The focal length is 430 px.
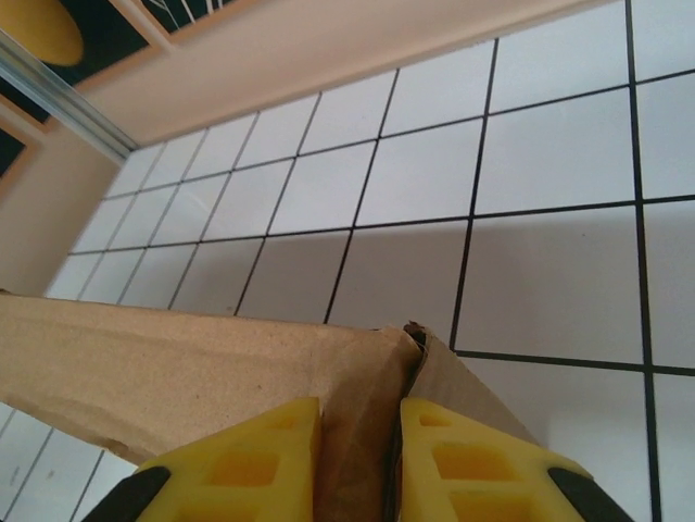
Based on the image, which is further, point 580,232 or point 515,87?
point 515,87

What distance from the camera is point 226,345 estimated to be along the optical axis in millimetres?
124

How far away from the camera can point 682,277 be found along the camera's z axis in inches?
8.60

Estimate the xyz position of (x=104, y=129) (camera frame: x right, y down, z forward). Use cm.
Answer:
(-41.3, -23.1, 72.4)

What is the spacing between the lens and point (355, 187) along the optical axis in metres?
0.382

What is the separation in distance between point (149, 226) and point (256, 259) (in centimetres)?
22.8

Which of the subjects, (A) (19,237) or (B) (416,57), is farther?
(A) (19,237)

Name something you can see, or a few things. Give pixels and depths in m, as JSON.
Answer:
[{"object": "box", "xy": [163, 359], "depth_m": 0.139}]

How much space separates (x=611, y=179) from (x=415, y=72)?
0.232 metres

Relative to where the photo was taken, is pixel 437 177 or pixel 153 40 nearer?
pixel 437 177

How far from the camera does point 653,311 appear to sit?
217 mm

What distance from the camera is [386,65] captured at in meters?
0.457

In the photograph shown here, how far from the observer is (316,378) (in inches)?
3.94

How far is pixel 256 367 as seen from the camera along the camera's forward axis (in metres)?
0.115

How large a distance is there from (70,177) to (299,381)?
0.755 meters

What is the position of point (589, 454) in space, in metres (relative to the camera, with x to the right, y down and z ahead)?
(0.115, 0.089, 0.202)

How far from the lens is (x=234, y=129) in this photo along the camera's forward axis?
0.563 meters

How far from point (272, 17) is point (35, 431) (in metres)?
0.510
